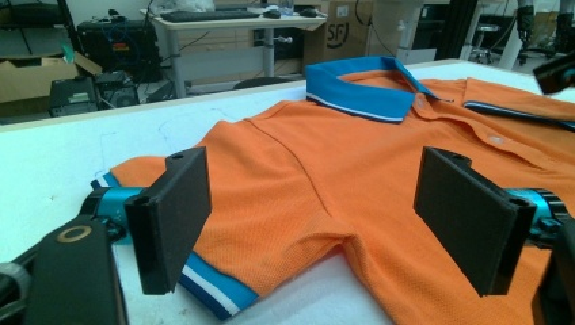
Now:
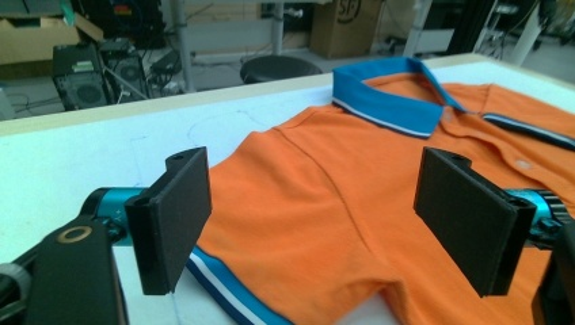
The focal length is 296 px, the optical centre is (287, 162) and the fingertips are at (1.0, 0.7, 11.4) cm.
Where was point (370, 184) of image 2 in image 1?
[338, 162]
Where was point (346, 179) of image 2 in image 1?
[314, 159]
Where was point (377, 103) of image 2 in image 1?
[350, 94]
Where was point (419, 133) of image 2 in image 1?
[392, 118]
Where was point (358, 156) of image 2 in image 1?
[329, 140]
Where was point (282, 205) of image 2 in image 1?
[245, 182]
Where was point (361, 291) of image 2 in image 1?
[314, 247]
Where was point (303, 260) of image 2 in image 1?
[259, 227]
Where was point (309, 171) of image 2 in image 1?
[277, 153]
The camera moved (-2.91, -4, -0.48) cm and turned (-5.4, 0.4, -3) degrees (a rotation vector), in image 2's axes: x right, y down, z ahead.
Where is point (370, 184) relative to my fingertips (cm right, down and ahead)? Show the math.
Same point in image 1: (338, 162)
Lens distortion: small
Corrected for the turn = (338, 162) rotated by (5.4, -0.4, 3) degrees = (337, 137)
Shift in y = 137 - 184 = -47 px
Pixels from centre = 137 - 162 = -25 px
Depth = (focal length * move down - pixels from centre * move ahead) / shift = (296 * (-4) - (-25) * (-0.48)) / (-47) = (-1184 - 12) / (-47) = -1196 / (-47) = 25.4 cm
Right of the camera = (x - centre x) * depth / focal length = (370 - 287) * 25.4 / 296 = 7.1 cm
Down from the camera = (y - centre y) * depth / focal length = (184 - 162) * 25.4 / 296 = 1.9 cm
From the fingertips = (right, down, depth) - fingertips = (7.1, 1.9, 25.4) - (1.0, 0.7, 11.4) = (6.1, 1.2, 14.0) cm
Would the fingertips close on that exact spot? no
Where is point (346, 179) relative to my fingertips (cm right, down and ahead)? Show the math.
Same point in image 1: (314, 159)
Lens distortion: small
Corrected for the turn = (314, 159) rotated by (5.4, -0.4, 3) degrees = (313, 132)
Shift in y = 132 - 179 = -47 px
Pixels from centre = 132 - 162 = -30 px
Depth = (focal length * move down - pixels from centre * move ahead) / shift = (296 * (-4) - (-30) * (-0.48)) / (-47) = (-1184 - 14.4) / (-47) = -1198.4 / (-47) = 25.5 cm
Right of the camera = (x - centre x) * depth / focal length = (346 - 287) * 25.5 / 296 = 5.1 cm
Down from the camera = (y - centre y) * depth / focal length = (179 - 162) * 25.5 / 296 = 1.5 cm
From the fingertips = (right, down, depth) - fingertips = (5.1, 1.5, 25.5) - (1.0, 0.7, 11.4) = (4.1, 0.8, 14.1) cm
Would the fingertips close on that exact spot? no
